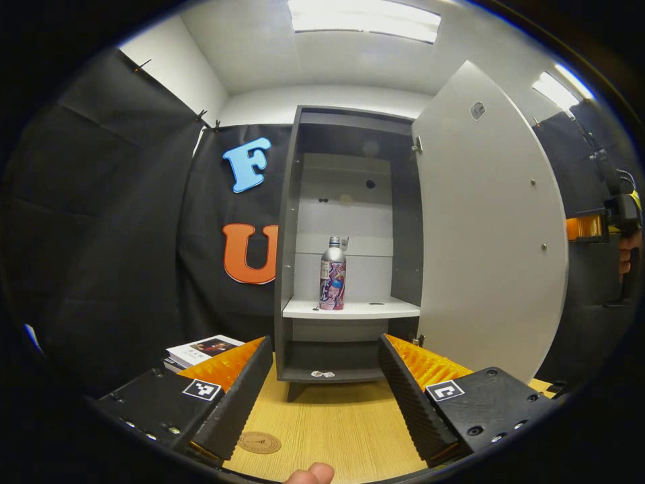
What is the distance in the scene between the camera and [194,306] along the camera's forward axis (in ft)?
2.73

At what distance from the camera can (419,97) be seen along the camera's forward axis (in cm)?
142.3

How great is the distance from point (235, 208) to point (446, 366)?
39.34 inches

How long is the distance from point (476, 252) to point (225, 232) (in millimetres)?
915

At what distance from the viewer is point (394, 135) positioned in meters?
0.56

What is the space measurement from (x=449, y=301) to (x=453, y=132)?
16.03 inches

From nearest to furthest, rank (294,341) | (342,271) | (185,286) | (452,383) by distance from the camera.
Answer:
(452,383) → (342,271) → (294,341) → (185,286)

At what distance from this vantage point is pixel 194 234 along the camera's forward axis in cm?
86.1

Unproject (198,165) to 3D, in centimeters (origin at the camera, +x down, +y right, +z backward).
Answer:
(-45.4, -65.2, -92.4)

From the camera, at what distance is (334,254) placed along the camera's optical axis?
1.637 ft

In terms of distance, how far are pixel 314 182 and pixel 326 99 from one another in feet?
4.09

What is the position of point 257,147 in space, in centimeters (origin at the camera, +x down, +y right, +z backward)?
(-57.4, -35.3, -101.8)

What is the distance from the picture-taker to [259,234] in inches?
35.32

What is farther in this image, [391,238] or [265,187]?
[265,187]

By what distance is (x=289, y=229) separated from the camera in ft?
1.68

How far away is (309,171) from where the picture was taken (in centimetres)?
77.8

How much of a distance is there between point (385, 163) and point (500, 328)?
2.559 feet

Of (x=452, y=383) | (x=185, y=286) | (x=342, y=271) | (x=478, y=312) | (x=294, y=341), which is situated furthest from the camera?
(x=185, y=286)

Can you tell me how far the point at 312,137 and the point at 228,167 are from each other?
57.8cm

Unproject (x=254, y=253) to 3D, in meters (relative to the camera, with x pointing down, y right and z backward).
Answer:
(0.053, -0.285, -0.875)

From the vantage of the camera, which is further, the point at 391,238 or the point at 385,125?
the point at 391,238

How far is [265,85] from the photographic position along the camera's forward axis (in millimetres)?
1413

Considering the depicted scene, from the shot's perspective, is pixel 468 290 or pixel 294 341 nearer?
pixel 468 290
